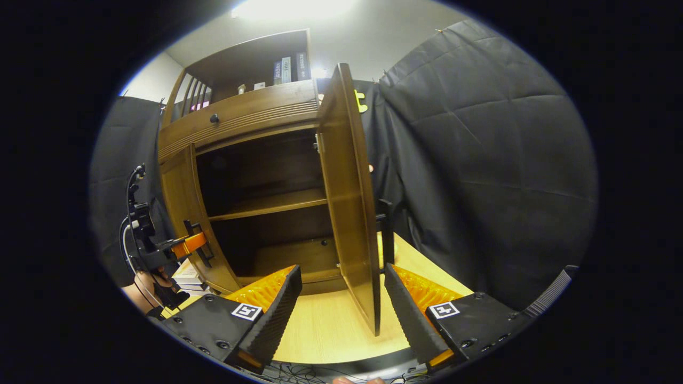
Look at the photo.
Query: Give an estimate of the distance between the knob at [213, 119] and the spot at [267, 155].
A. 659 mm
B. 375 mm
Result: B. 375 mm
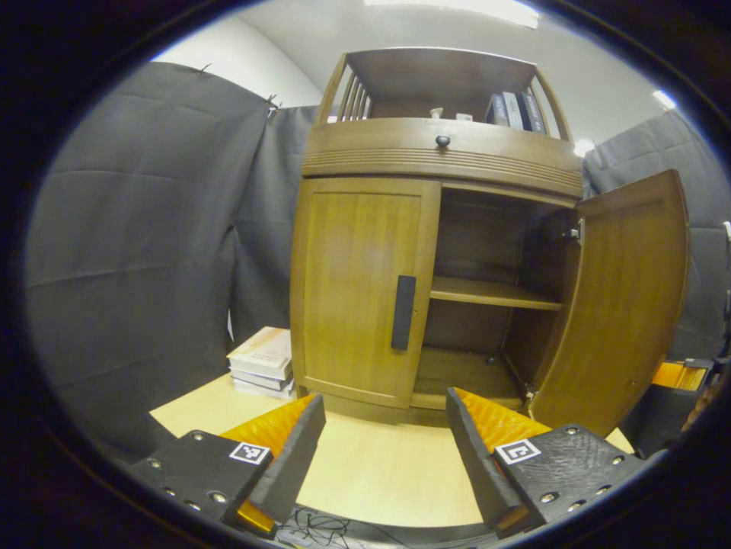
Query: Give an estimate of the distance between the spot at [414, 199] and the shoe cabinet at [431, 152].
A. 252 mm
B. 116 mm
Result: B. 116 mm
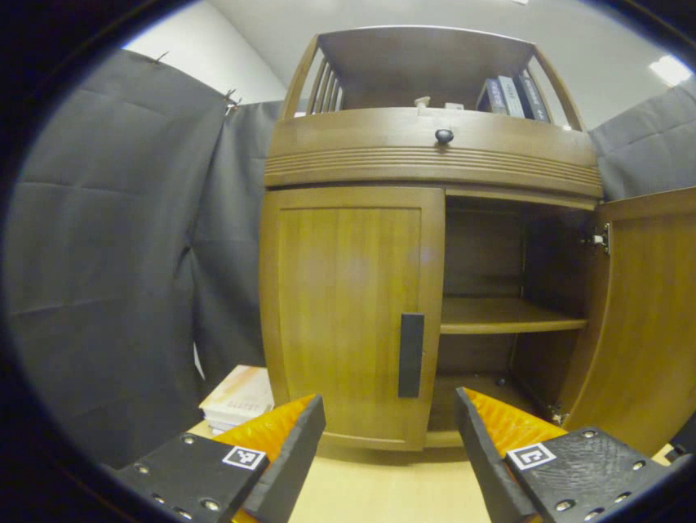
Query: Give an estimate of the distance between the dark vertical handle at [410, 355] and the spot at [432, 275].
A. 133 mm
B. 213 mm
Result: A. 133 mm
